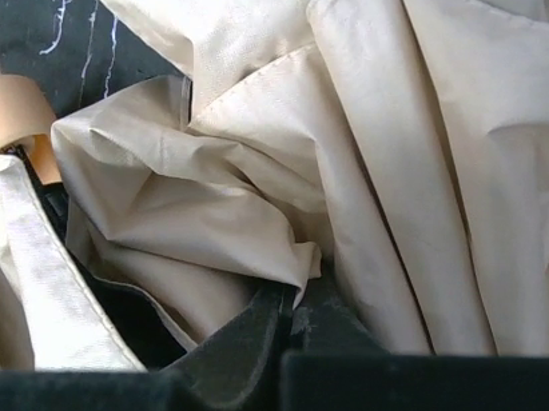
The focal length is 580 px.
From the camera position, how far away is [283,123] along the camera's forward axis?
11.5cm

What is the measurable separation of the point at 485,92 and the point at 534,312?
0.142 feet

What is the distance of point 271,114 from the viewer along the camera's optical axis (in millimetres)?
116

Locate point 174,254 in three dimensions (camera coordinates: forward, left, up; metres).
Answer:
(0.134, 0.022, -0.011)

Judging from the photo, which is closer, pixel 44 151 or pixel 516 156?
pixel 516 156

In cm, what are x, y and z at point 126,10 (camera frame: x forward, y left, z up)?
(12.6, 3.1, 4.1)

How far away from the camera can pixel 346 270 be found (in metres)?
0.114

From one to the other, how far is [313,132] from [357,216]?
0.060ft

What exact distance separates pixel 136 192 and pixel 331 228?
0.049 metres

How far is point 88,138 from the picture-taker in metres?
0.136

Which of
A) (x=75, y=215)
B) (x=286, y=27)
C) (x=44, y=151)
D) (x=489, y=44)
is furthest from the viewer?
(x=44, y=151)

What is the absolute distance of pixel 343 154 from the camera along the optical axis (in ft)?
0.365

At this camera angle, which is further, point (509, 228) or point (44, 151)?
point (44, 151)

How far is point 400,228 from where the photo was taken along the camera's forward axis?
0.355 ft

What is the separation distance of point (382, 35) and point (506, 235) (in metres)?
0.042

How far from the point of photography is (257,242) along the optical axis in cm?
12.4

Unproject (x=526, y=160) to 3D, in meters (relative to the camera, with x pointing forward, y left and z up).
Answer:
(0.099, -0.045, 0.008)

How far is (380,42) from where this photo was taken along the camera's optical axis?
3.97 inches

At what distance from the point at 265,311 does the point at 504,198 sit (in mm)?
47

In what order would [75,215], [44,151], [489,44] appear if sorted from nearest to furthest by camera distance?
[489,44] < [75,215] < [44,151]

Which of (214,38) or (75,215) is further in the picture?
(75,215)

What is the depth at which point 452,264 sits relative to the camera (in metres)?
0.107
